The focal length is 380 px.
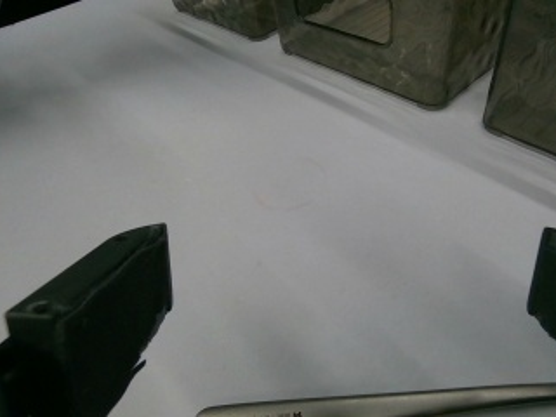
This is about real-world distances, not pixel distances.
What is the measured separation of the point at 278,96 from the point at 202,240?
124 millimetres

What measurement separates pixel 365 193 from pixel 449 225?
1.67 inches

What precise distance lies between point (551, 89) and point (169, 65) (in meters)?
0.281

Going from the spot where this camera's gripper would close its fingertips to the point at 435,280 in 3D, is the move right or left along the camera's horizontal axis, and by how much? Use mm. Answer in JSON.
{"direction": "right", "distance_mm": 45}

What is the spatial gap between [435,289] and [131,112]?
24.4cm

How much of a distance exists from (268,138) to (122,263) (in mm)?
173

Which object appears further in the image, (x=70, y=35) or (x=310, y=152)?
(x=70, y=35)

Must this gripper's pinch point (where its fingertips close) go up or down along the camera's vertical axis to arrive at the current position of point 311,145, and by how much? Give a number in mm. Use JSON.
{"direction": "up", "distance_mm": 43}

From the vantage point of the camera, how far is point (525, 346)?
0.403ft

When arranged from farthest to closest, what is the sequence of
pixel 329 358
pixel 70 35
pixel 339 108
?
pixel 70 35, pixel 339 108, pixel 329 358

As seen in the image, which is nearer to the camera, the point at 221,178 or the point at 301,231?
the point at 301,231

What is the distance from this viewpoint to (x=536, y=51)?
155 mm

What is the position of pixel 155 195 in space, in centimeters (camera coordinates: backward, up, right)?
(-21.8, 0.7, -6.8)

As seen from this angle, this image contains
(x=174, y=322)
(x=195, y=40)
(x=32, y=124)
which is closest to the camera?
(x=174, y=322)

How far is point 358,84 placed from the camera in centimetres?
25.2

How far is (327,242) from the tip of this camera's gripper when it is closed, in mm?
61

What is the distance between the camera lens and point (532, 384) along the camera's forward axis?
4.53 inches

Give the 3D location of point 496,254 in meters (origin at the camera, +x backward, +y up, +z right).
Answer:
(-0.148, -0.019, 0.090)

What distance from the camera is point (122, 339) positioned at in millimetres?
69

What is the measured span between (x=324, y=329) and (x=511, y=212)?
0.322 ft

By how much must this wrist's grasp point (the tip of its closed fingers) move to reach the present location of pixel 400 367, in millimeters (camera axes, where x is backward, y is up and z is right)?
(-17, -49, 24)

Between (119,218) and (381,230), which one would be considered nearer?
(381,230)

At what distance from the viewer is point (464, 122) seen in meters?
0.205

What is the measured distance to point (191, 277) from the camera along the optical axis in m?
0.175

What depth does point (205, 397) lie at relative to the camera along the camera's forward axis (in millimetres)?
137

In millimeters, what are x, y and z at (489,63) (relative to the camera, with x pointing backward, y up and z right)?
(-225, 91, 132)

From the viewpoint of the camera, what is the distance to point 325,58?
0.870 ft
